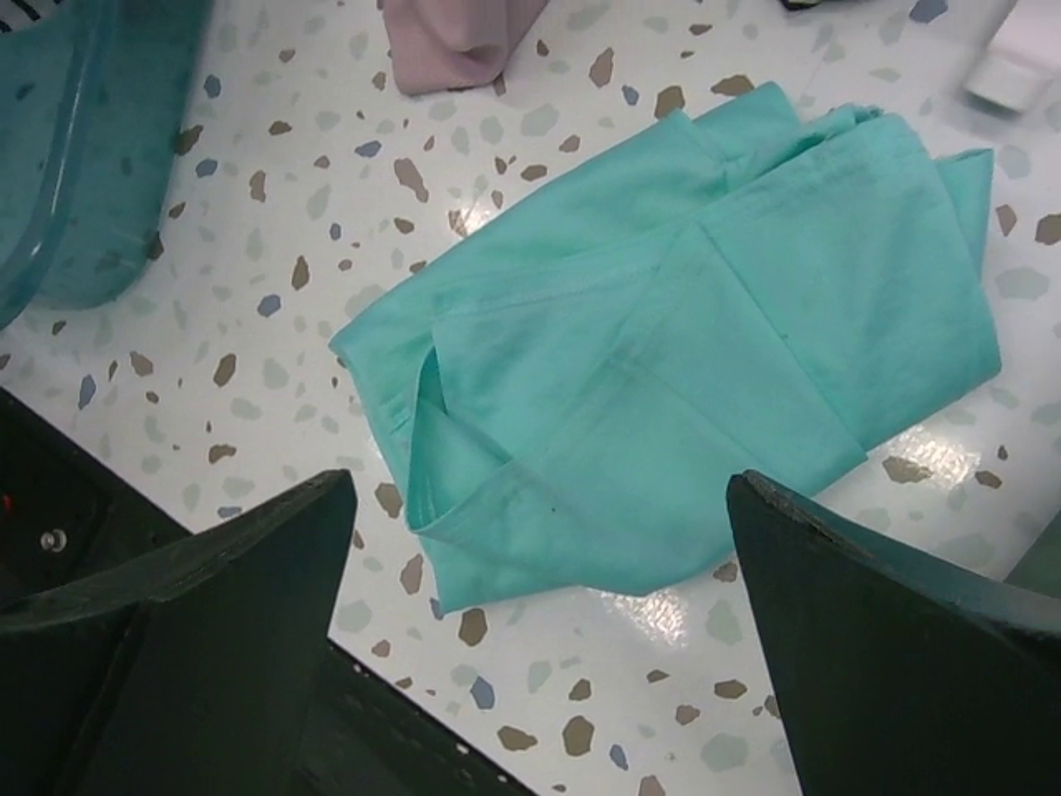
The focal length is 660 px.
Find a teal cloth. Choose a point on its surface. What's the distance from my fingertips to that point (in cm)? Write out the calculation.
Where the fingertips would meet: at (537, 486), depth ≈ 14.9 cm
Teal cloth: at (741, 291), depth ≈ 27.5 cm
Ahead = object depth - fingertip depth = 27.5 - 14.9 = 12.6 cm
Right of the fingertips ≈ 8.5 cm
Down from the fingertips ≈ -6.7 cm
Total distance = sqrt(ahead^2 + right^2 + down^2) = sqrt(12.6^2 + 8.5^2 + (-6.7)^2) = 16.6 cm
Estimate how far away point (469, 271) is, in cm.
32.3
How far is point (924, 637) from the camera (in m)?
0.07
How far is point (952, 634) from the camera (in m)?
0.07
